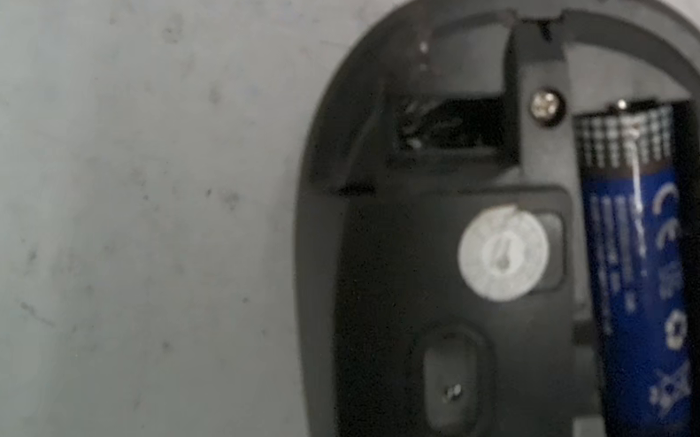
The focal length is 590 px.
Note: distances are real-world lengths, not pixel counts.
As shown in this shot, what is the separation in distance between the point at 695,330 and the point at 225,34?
0.08 meters

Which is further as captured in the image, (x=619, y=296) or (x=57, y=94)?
(x=57, y=94)

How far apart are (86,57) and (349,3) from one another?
0.152ft

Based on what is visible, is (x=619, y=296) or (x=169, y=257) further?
(x=169, y=257)

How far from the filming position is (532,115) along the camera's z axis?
0.216 ft

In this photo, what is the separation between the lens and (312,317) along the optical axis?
7.5cm

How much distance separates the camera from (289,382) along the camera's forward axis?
4.37 inches

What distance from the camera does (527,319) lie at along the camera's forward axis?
2.67 inches

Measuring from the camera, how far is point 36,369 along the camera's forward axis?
125 millimetres

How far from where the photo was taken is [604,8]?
0.07m

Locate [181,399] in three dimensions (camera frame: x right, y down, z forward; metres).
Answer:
(-0.026, 0.027, 0.117)

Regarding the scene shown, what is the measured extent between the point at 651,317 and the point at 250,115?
70mm

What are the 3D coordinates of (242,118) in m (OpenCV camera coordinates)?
(-0.017, -0.016, 0.107)

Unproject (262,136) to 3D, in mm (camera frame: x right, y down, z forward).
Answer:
(-14, -13, 106)

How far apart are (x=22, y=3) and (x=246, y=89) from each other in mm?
42

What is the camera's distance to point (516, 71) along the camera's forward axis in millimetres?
66

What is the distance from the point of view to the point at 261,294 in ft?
0.36

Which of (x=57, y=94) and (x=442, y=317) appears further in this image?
(x=57, y=94)

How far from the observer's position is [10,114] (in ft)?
0.39

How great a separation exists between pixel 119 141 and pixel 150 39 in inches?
0.67
